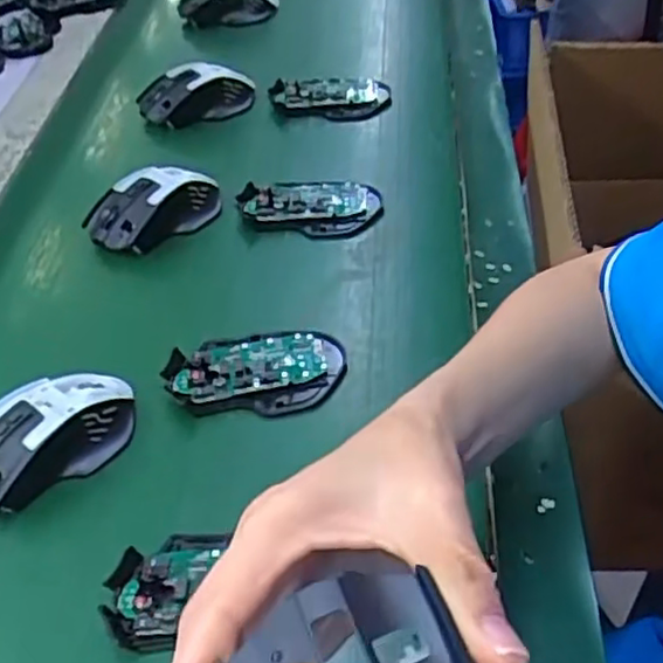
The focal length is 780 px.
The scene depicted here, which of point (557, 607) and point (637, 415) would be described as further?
point (637, 415)

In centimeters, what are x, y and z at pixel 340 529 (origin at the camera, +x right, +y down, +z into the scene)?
(0.3, 5.7, 22.2)

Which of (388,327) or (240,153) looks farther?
(240,153)

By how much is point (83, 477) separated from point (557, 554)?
0.924ft

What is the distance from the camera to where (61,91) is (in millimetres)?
871

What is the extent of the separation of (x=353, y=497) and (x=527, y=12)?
1.581m

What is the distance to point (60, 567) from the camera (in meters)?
0.455

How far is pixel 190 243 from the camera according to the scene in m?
0.646

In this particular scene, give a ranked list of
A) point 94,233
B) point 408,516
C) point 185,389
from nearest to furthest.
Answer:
point 408,516, point 185,389, point 94,233

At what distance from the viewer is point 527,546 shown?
415 millimetres

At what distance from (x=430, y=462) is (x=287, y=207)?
43.3cm

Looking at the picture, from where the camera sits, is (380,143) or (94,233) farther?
(380,143)

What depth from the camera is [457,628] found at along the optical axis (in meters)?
0.187

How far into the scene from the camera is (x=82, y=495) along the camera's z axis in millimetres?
477

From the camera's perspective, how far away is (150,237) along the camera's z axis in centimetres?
63.0

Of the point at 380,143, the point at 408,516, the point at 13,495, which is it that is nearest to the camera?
the point at 408,516

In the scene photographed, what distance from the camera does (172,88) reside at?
2.560ft

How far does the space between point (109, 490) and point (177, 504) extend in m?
0.041

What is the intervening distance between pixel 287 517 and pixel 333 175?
63.9 cm

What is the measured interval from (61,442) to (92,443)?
0.019m

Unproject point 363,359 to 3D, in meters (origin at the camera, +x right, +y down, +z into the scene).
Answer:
(0.022, 0.019, 0.528)

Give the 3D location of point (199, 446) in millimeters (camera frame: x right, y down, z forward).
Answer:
(-83, 72, 498)

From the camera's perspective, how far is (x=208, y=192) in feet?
2.193
